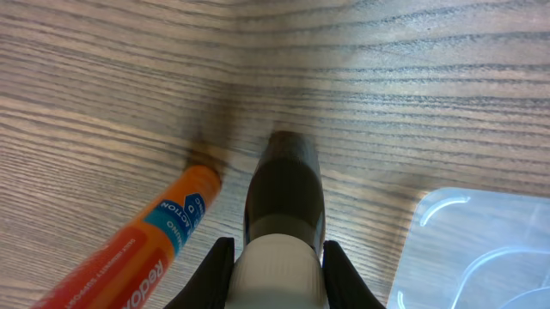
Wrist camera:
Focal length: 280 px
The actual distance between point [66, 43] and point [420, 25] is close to 20.6 cm.
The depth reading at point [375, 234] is 18.5 cm.
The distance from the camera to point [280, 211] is 10.2 cm.
